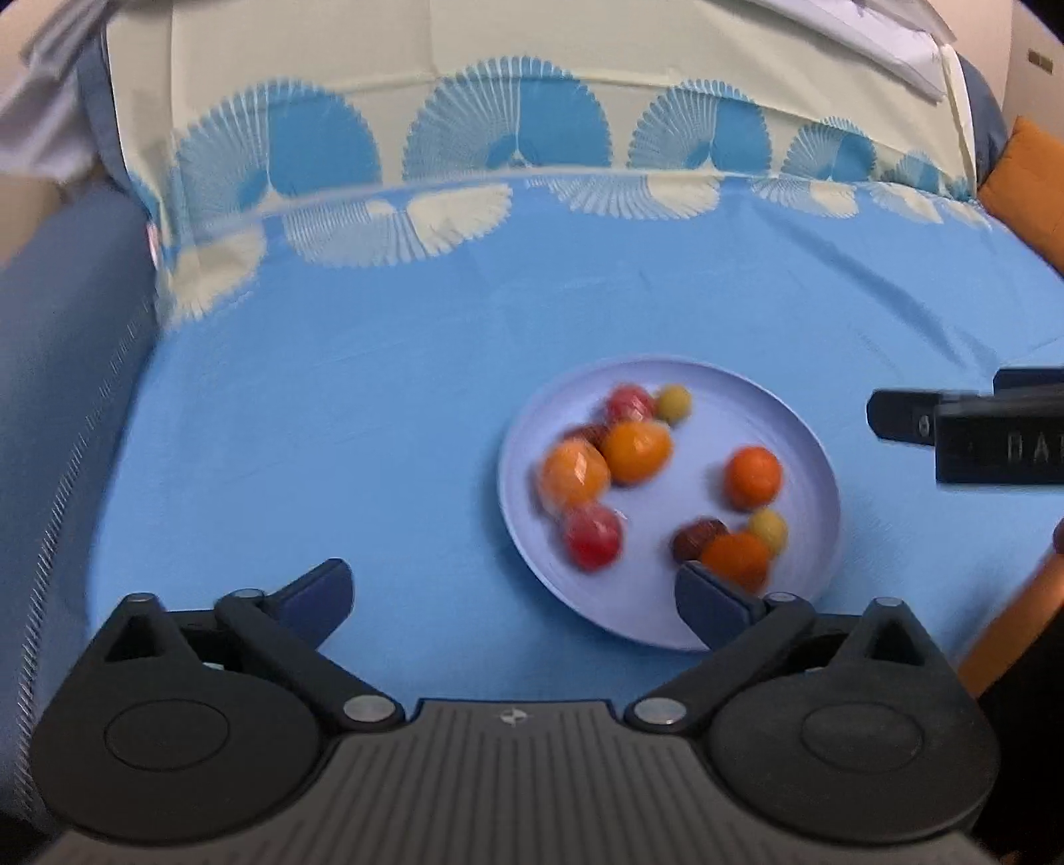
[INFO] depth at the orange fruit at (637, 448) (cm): 27.1
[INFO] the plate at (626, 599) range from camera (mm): 237
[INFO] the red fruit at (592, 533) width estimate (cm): 3.0
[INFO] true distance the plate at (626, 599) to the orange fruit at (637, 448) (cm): 8.3
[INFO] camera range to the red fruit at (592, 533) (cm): 24.2
